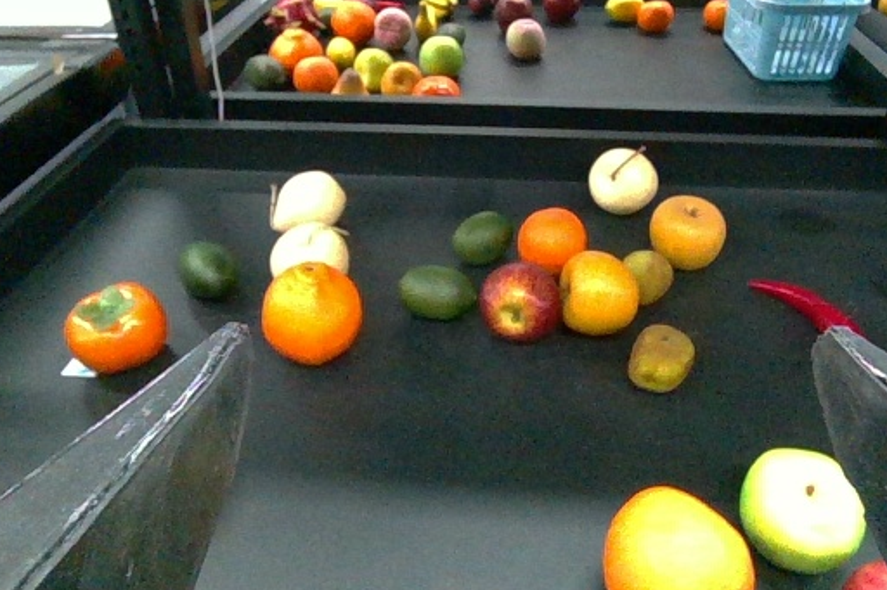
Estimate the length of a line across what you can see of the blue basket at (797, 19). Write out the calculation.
Real size ~ 27.8 cm
Edge pixels: (728, 6), (870, 6)
Apparent size = 870 - 728 = 142 px
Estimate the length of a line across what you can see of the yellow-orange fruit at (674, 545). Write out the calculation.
Real size ~ 9.3 cm
Edge pixels: (603, 545), (747, 545)
Apparent size = 747 - 603 = 144 px
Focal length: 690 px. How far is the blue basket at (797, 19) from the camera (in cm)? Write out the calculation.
Depth = focal length * real size / apparent size = 690 * 27.8 / 142 = 135.1 cm
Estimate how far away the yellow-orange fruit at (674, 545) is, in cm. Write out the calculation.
Depth = focal length * real size / apparent size = 690 * 9.3 / 144 = 44.6 cm
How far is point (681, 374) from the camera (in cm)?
63.2
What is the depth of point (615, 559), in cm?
45.4
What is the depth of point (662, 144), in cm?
95.6
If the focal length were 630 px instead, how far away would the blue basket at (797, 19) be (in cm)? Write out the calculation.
Depth = focal length * real size / apparent size = 630 * 27.8 / 142 = 123.3 cm
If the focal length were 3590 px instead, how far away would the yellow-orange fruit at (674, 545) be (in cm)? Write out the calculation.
Depth = focal length * real size / apparent size = 3590 * 9.3 / 144 = 231.9 cm
